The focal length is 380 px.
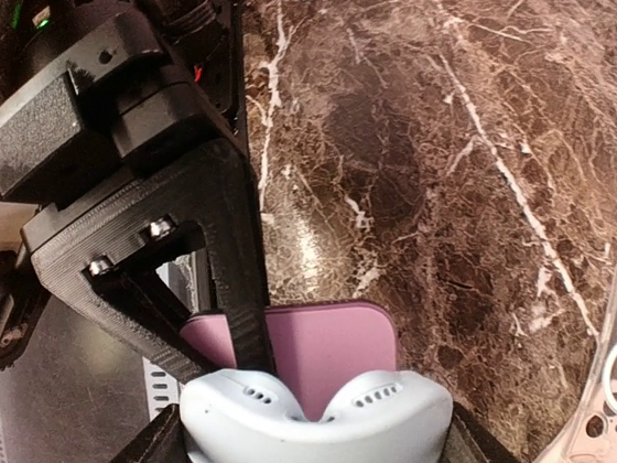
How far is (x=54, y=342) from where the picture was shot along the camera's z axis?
35.5 cm

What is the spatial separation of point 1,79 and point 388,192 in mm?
242

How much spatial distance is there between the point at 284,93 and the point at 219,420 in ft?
0.992

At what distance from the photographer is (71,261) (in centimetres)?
8.8

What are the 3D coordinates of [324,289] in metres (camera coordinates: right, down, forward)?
(0.011, 0.042, 0.269)

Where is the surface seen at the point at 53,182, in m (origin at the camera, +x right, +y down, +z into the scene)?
(-0.057, -0.011, 0.071)

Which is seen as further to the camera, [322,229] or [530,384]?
[322,229]

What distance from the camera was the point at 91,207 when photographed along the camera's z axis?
3.40 inches

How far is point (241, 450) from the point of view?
66 mm

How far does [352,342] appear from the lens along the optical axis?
0.314 feet

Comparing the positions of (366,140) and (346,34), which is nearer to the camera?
(366,140)

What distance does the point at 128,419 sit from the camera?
11.75 inches

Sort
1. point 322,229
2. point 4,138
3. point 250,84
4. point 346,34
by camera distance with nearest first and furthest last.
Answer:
1. point 4,138
2. point 322,229
3. point 346,34
4. point 250,84

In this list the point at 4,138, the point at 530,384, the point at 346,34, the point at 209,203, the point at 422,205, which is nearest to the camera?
the point at 4,138

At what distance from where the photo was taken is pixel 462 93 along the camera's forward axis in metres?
0.268

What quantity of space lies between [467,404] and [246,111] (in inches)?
11.82

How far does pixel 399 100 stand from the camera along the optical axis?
0.284m

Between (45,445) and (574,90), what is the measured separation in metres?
0.659

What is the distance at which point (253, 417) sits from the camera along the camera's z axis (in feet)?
0.220

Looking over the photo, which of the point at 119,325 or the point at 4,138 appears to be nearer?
the point at 4,138

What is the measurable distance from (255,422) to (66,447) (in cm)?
42.1

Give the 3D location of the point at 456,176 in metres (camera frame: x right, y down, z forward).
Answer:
(0.106, -0.039, 0.256)

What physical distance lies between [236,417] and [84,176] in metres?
0.063
